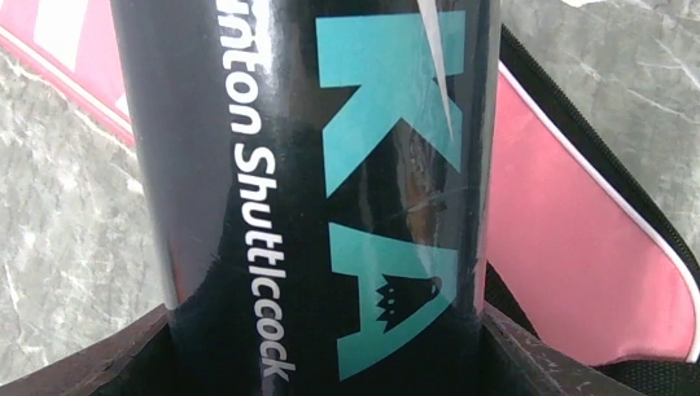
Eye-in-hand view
Of the spot at (43, 277) and the spot at (394, 391), the more distant from the viewpoint is the spot at (43, 277).
Measured from the camera, the spot at (9, 341) is 29.0cm away.
Between the spot at (123, 153) and the spot at (351, 109), the lens is nearest to the spot at (351, 109).
From the spot at (337, 96) to the spot at (394, 391) it is 5.2cm.
The real-world distance between the spot at (351, 109) and the spot at (123, 153) is approximately 24.3cm.
The spot at (337, 96) lies at roughly 7.6cm from the camera.
The estimated depth of the spot at (532, 80) from the camera is 24.4cm.
